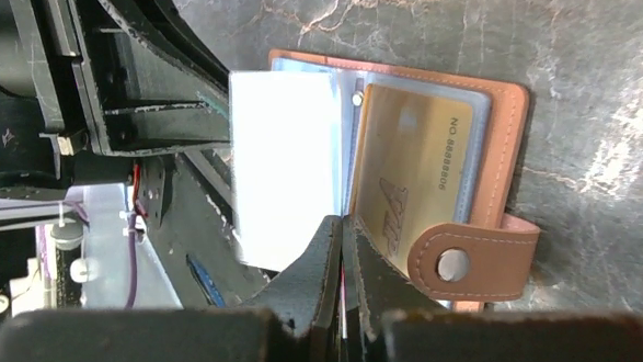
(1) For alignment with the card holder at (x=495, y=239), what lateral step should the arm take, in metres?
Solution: Right 0.044 metres.
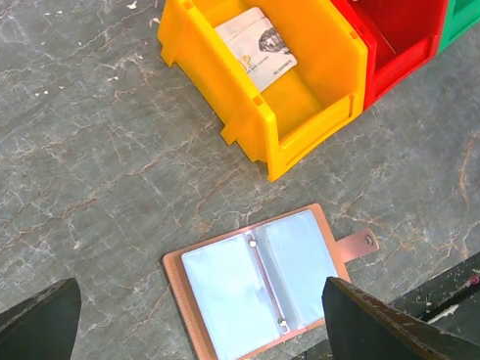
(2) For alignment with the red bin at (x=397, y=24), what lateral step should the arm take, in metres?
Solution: Right 0.202 metres.
